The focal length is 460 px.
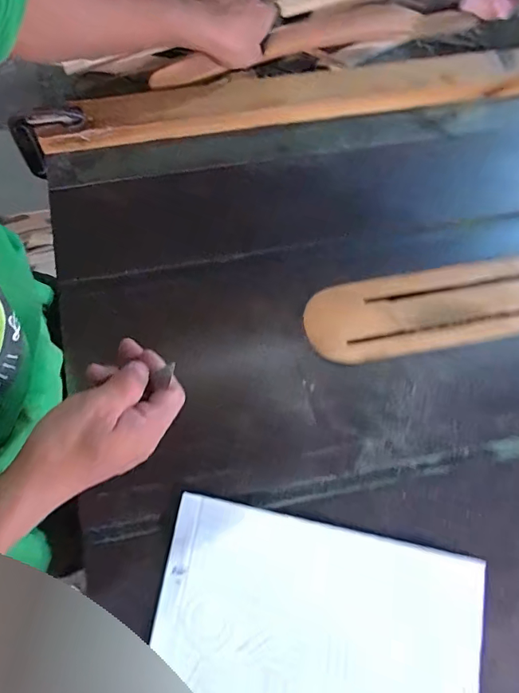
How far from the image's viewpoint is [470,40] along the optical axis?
660mm

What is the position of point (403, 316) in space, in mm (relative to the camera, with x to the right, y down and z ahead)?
(167, -46, 595)

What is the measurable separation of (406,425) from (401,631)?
0.648 ft

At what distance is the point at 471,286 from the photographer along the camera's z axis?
2.025 ft

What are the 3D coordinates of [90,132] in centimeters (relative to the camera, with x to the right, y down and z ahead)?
(-21.2, -26.9, 51.3)

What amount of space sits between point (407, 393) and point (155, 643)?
36.8cm

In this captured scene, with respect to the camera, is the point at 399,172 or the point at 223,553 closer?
the point at 223,553

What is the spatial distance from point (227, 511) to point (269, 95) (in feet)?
1.619

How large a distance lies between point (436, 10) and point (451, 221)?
32.3 cm

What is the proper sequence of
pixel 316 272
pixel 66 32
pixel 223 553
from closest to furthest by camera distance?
1. pixel 66 32
2. pixel 223 553
3. pixel 316 272

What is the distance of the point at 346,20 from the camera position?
60.1 centimetres

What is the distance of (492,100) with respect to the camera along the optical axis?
650mm

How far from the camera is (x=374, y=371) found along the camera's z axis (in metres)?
0.574

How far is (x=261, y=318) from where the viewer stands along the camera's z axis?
0.565 m

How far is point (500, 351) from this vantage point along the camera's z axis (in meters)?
0.607

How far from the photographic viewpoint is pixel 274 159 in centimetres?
59.0

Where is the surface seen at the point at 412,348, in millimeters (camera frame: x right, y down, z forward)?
(173, -9, 592)

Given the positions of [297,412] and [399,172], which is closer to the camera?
[297,412]

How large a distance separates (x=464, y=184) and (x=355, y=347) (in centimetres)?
27.2

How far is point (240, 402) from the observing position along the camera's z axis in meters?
0.546

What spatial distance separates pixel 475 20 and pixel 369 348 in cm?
51.5

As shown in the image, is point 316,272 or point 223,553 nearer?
point 223,553

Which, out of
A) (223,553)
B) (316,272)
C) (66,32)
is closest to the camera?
(66,32)
